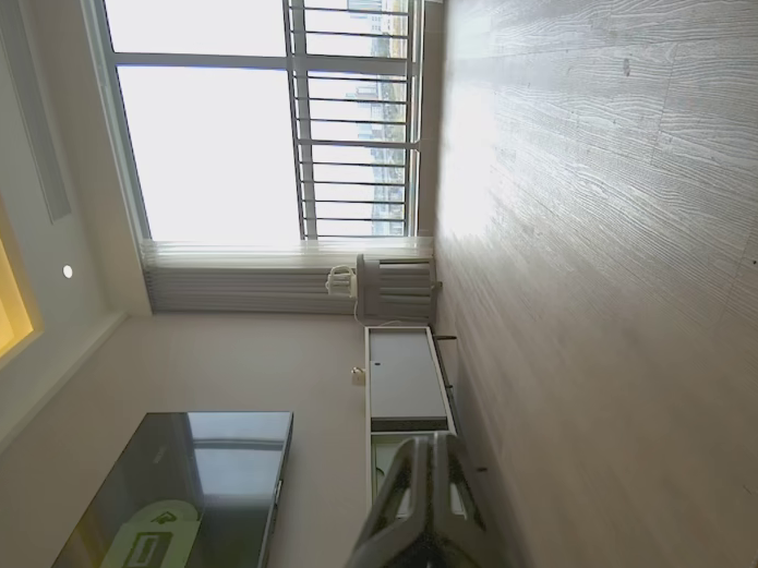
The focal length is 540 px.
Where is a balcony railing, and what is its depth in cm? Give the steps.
Pixel: (353, 31)
Endpoints: (292, 110), (418, 110)
Span in pixels = 418 − 292 = 126 px
Actual span ≈ 86.4 cm
Depth = focal length × actual span / span in pixels = 540 × 86.4 / 126 = 370.3 cm
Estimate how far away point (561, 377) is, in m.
1.410
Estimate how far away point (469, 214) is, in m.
2.559
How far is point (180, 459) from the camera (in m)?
2.427
